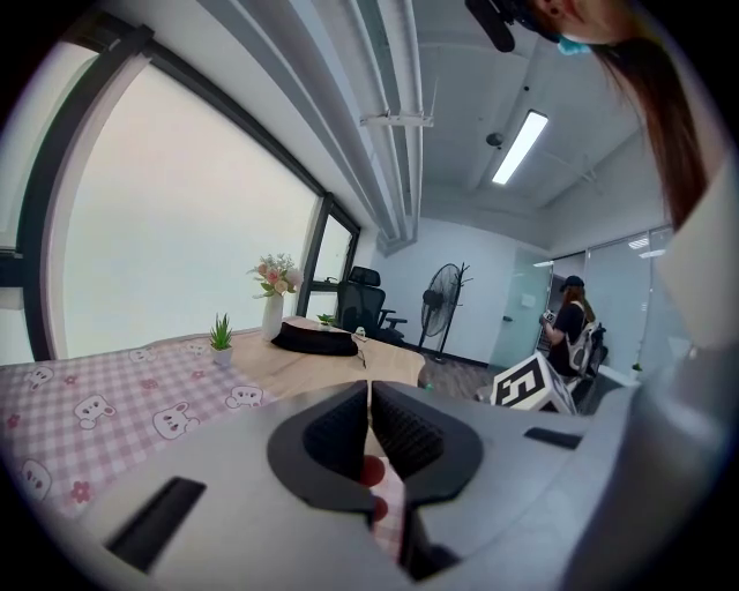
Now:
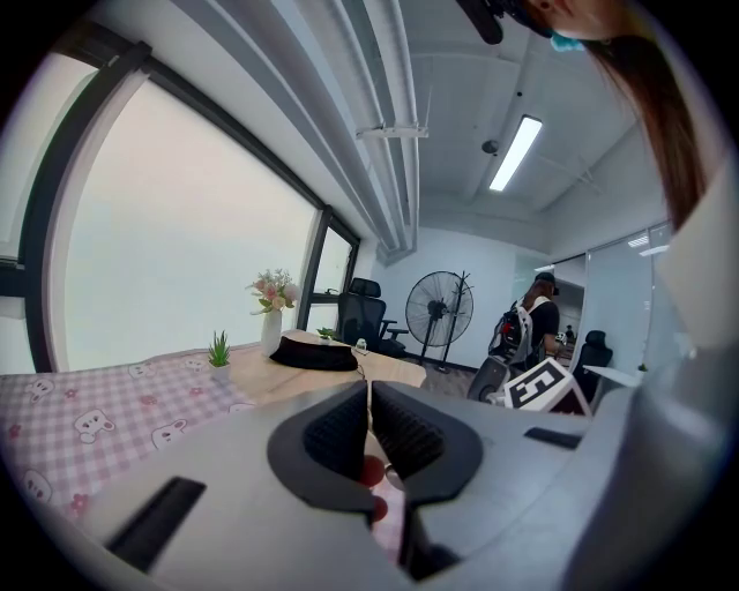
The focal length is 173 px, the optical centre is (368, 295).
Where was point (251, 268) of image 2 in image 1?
[251, 254]
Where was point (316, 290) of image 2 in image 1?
[316, 278]
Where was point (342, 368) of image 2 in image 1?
[343, 353]
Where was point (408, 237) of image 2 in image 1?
[408, 227]
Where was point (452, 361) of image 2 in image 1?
[448, 352]
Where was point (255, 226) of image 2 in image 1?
[256, 212]
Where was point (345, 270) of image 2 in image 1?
[345, 259]
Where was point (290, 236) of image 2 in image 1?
[291, 222]
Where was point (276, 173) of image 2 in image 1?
[278, 159]
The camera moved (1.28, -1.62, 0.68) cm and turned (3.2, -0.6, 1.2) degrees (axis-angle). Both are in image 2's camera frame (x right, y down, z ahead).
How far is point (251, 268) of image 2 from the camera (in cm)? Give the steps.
Same point in image 1: (251, 254)
Lens distortion: too large to triangulate
Depth ≈ 101.1 cm
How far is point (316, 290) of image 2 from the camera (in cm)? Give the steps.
Same point in image 1: (316, 278)
Lens distortion: small
With the camera's turn undone = (316, 278) rotated by (-3.2, 0.6, -1.2) degrees = (318, 289)
Disparity in x = 318 - 316 = 2 px, too small to triangulate
Depth ≈ 179.6 cm
